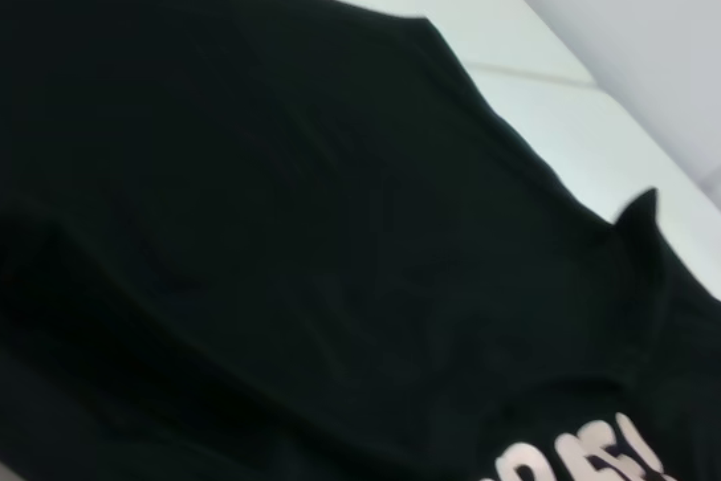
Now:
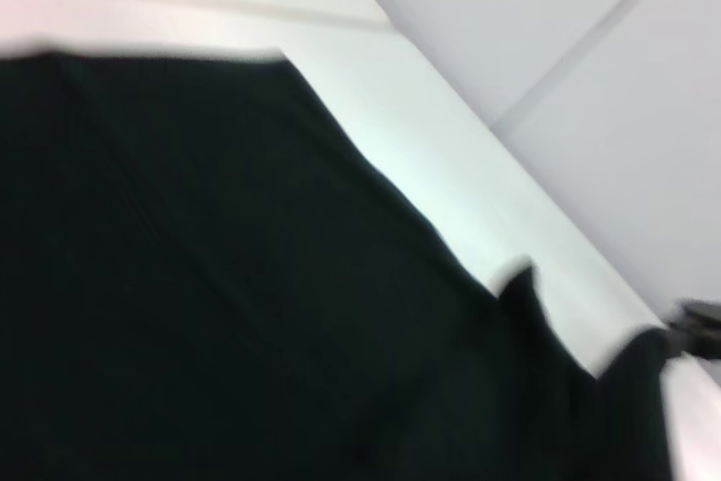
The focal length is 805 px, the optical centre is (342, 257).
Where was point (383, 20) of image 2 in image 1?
[587, 79]
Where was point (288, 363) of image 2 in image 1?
[516, 412]
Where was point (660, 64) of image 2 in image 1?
out of view
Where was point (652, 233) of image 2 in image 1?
out of view
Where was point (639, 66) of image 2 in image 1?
out of view
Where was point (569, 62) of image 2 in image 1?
out of view
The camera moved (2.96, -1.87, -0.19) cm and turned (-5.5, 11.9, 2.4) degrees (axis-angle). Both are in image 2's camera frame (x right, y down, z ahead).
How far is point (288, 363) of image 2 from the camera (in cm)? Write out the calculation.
Same point in image 1: (516, 412)
Lens distortion: small
With the camera's turn undone = (516, 412) rotated by (5.5, -11.9, -2.4) degrees = (349, 327)
Disparity in x = 349 − 288 = 61 px
Pixels from centre = 349 − 342 = 7 px
Depth = (focal length × move right − pixels from centre × move ahead) ÷ disparity = (805 × 2.96 − 7 × (-0.19)) ÷ 61 = (2382.8 − (-1.33)) ÷ 61 = 2384.13 ÷ 61 = 39.1 cm
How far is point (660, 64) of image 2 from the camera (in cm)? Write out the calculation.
Same point in image 1: out of view, so can't triangulate
Depth by eye ≈ 83.0 cm
